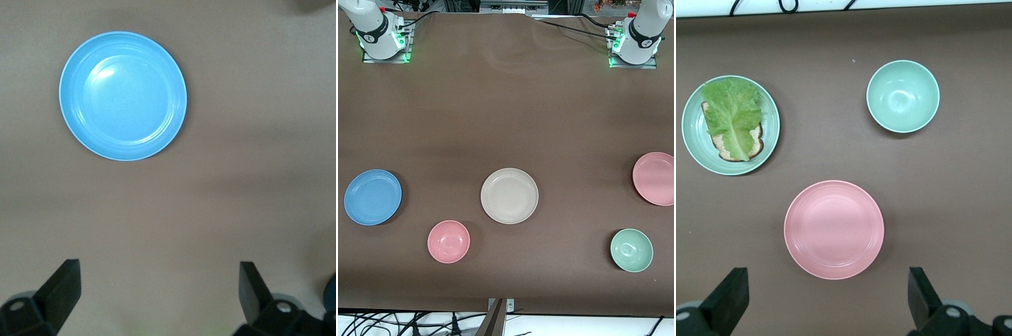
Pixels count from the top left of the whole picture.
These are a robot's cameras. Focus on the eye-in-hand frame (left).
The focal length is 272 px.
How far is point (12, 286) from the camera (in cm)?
54.5
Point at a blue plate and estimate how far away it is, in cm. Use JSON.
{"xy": [122, 96], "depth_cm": 44.6}
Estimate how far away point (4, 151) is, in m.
0.464
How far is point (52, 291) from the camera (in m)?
0.117
